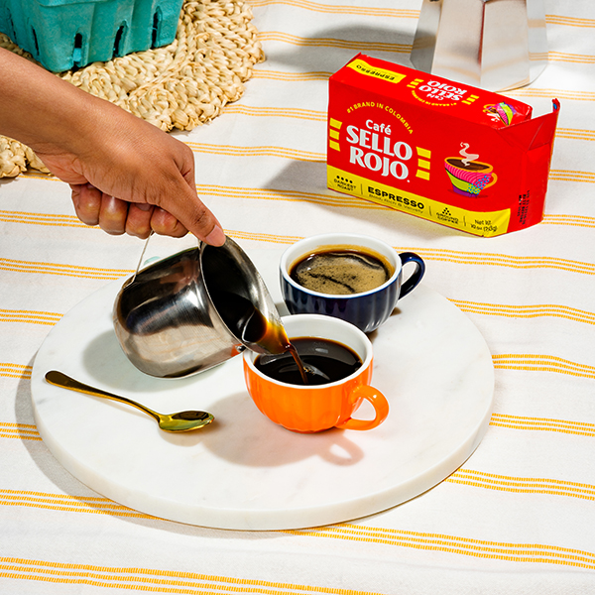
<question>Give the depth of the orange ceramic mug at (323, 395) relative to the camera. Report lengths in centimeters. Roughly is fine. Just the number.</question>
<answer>71</answer>
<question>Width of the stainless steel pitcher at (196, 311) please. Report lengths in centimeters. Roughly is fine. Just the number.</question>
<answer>10</answer>
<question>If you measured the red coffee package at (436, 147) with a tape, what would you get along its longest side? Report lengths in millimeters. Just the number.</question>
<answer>194</answer>
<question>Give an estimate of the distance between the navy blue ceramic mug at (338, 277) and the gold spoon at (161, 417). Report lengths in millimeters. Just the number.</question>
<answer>169</answer>
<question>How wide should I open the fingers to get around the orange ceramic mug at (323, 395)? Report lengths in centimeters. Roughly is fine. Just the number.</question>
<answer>8</answer>
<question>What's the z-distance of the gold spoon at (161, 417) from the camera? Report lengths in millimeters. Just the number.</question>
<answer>760</answer>
